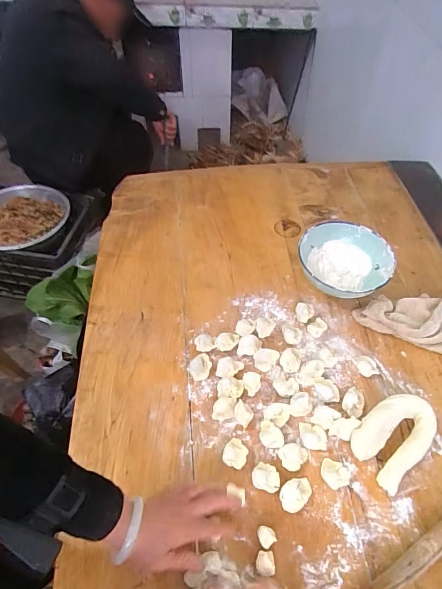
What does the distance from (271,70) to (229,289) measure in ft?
5.741

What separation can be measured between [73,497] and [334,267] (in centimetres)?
58.1

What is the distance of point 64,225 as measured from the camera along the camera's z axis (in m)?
1.458

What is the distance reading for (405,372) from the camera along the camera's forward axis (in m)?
0.614

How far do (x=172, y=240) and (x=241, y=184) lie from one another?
0.218 metres

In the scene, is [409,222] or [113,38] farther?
[113,38]

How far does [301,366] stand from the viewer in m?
0.609

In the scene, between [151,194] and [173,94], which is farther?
[173,94]

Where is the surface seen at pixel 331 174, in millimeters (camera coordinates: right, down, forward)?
(278, -293, 953)

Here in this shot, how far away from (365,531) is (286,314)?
1.227ft

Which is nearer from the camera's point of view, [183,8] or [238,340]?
[238,340]

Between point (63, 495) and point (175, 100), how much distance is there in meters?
1.909

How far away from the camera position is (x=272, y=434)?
52.9 cm

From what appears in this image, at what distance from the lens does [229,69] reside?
186.7 centimetres

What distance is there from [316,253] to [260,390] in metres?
0.303

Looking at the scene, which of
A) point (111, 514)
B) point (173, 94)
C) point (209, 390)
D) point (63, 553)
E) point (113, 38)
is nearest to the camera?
point (111, 514)

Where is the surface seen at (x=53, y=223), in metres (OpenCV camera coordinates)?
(-0.602, -0.248, 1.442)

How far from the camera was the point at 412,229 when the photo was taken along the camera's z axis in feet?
2.745

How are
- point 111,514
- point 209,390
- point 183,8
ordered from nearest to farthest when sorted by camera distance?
1. point 111,514
2. point 209,390
3. point 183,8

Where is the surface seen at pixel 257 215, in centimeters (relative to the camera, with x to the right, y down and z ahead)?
(8.6, -17.3, 86.3)

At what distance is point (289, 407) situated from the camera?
0.560 metres

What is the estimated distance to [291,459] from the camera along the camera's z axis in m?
0.513

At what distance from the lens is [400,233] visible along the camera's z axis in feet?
2.705
